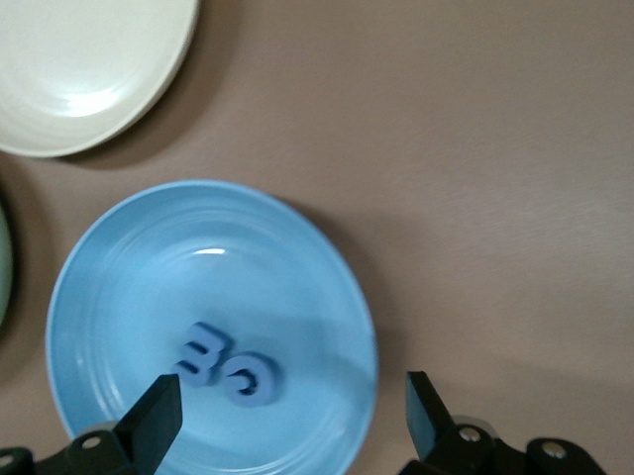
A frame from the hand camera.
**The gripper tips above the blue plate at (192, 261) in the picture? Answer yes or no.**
No

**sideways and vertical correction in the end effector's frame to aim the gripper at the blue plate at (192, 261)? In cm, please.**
Left by 6.6 cm / up by 3.7 cm

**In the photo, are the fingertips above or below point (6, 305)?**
Below

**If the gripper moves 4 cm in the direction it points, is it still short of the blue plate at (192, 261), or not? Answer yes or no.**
Yes

